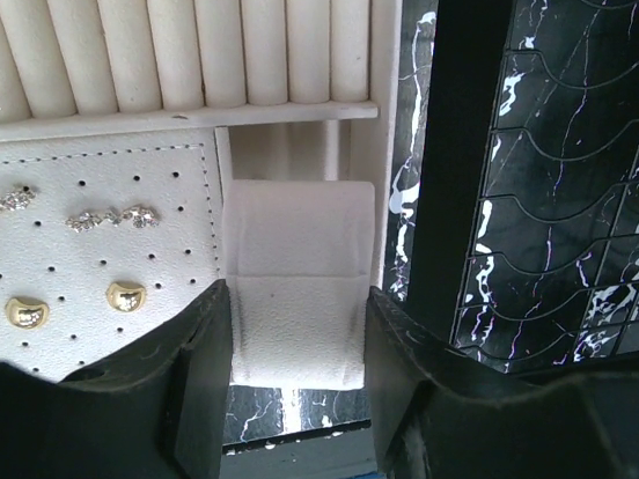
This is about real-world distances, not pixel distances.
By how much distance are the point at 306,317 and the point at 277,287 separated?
0.012m

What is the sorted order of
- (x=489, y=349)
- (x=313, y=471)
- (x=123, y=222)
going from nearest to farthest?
(x=123, y=222) → (x=489, y=349) → (x=313, y=471)

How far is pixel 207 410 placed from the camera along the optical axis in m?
0.101

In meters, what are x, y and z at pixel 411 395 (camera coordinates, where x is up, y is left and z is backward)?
(-0.029, -0.017, -0.084)

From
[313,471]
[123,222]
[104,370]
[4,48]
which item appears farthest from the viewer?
[313,471]

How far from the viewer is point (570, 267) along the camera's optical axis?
0.307 metres

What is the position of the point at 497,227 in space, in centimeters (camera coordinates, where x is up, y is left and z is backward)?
(0.7, -10.8, -27.7)

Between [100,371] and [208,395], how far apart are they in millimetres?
35

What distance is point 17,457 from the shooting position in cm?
4.0

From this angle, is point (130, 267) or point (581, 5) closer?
point (130, 267)

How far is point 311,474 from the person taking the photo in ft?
1.163

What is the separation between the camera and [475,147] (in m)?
0.171

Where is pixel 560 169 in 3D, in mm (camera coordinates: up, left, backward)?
(41, -141, -266)

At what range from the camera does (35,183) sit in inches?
5.29

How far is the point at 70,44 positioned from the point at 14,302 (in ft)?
0.283

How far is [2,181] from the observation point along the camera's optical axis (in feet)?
0.432

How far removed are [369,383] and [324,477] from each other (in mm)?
268

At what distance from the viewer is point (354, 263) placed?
12.9 centimetres

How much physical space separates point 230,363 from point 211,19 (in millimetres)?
101

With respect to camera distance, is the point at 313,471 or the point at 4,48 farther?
the point at 313,471

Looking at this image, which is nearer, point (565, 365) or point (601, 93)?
point (601, 93)

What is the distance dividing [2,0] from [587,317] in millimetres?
378

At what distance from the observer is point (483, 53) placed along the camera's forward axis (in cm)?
16.1
